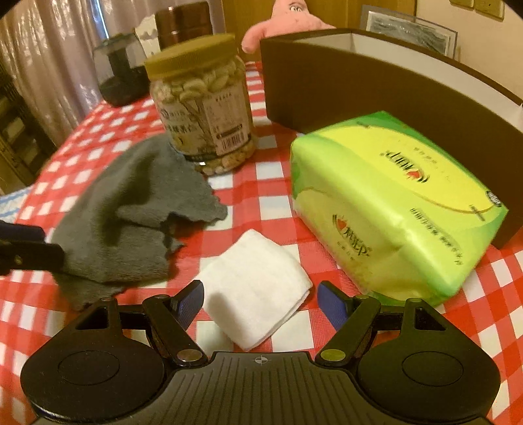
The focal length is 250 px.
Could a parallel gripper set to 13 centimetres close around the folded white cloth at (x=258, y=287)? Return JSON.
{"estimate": true}

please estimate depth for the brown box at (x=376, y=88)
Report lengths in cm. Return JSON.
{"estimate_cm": 17.9}

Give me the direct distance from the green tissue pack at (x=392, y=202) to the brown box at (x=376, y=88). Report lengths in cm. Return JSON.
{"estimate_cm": 14.0}

